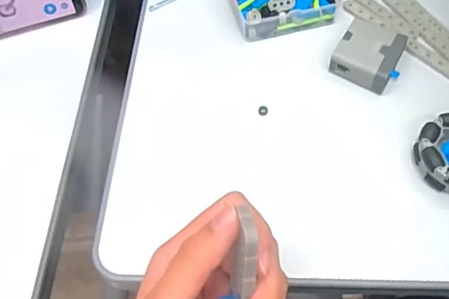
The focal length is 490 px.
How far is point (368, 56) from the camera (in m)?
0.417
